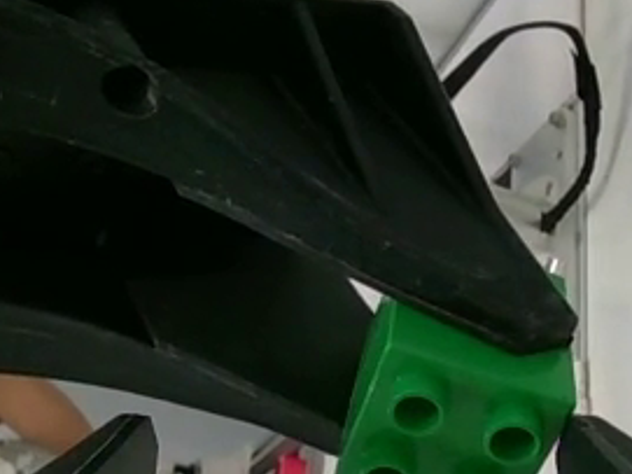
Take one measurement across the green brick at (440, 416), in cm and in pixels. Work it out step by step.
Actual size ~ 3.3 cm
Edges: (356, 394), (552, 447)
Size in pixels = sqrt((552 - 356)**2 + (447 - 394)**2) = 203 px
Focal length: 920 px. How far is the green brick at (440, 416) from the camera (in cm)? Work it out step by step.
Depth = focal length * actual size / size in pixels = 920 * 3.3 / 203 = 15.0 cm
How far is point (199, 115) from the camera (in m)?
0.147
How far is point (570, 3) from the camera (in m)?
0.693
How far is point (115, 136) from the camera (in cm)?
14.9
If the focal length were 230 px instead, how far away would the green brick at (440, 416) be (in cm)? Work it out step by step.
Depth = focal length * actual size / size in pixels = 230 * 3.3 / 203 = 3.7 cm
